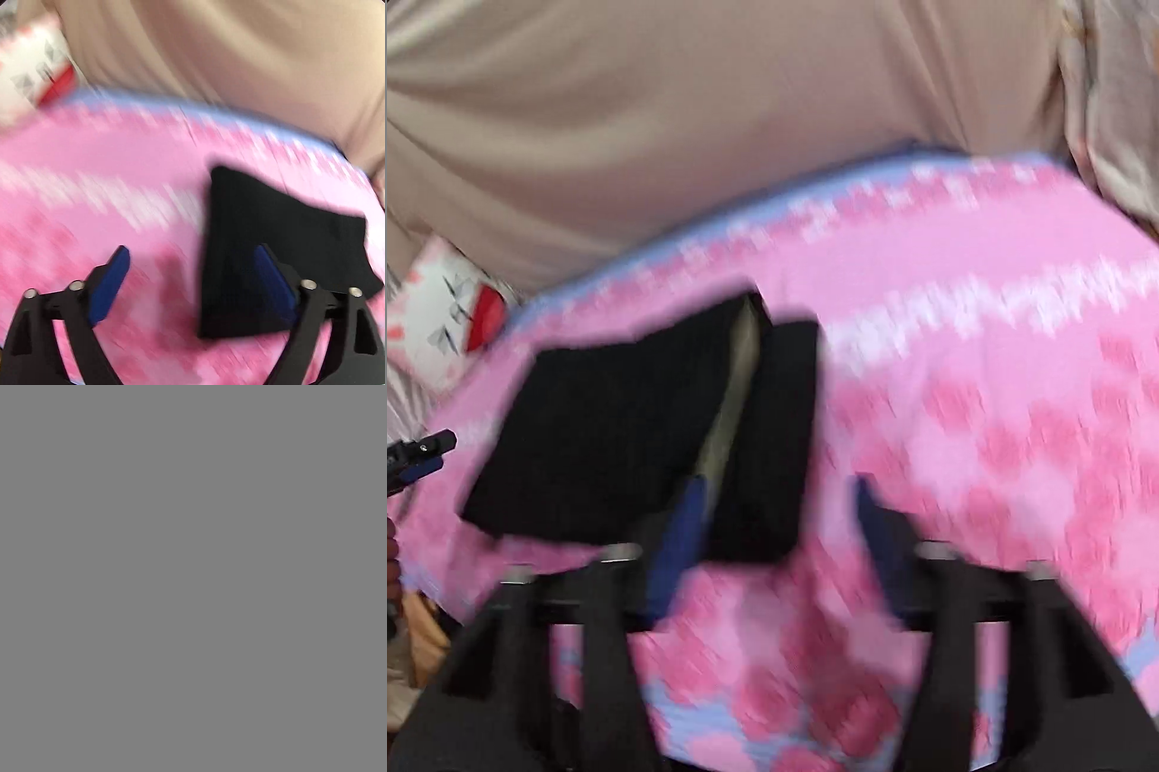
Operator: Please report how much more distance separates the camera from the spot at (839, 94) than from the spot at (781, 397). Round it.
Robot: Around 0.16 m.
Operator: Please report how much more distance separates the camera from the spot at (745, 100) than from the spot at (809, 604). Round it.
Robot: Around 0.24 m.
Operator: Please report how much more distance separates the camera from the spot at (940, 96) than from the spot at (1061, 346). Round it.
Robot: Around 0.19 m.
Operator: Say the depth of the spot at (930, 443). Round it.
Robot: Around 0.16 m.
Operator: Checking: how far is the spot at (930, 443) from the spot at (839, 94)? Round it.
Robot: Around 0.46 m.
